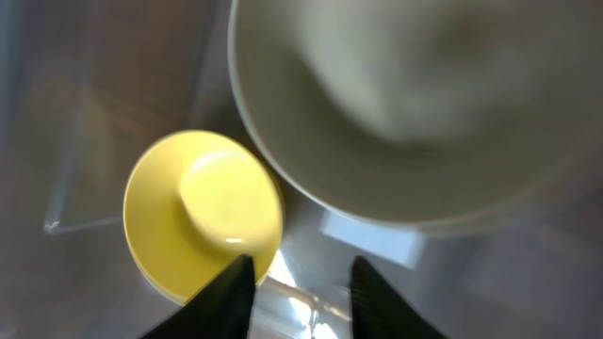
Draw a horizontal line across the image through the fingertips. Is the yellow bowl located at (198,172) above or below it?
Above.
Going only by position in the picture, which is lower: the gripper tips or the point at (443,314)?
The point at (443,314).
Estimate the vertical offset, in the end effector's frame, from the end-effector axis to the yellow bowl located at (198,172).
38 mm down.
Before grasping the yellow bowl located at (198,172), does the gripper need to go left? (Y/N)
Y.
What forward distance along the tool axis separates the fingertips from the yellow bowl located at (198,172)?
About 158 mm.
